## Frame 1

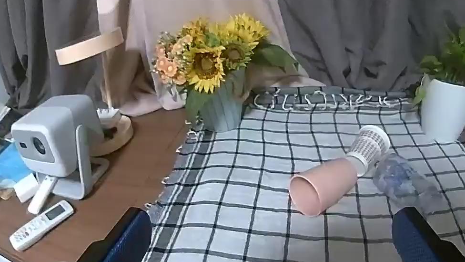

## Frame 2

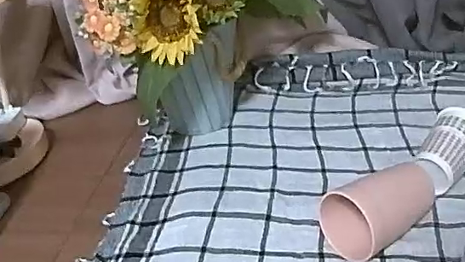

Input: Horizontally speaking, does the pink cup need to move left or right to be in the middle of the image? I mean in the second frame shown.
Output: Left.
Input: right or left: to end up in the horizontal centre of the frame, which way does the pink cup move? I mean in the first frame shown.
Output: Left.
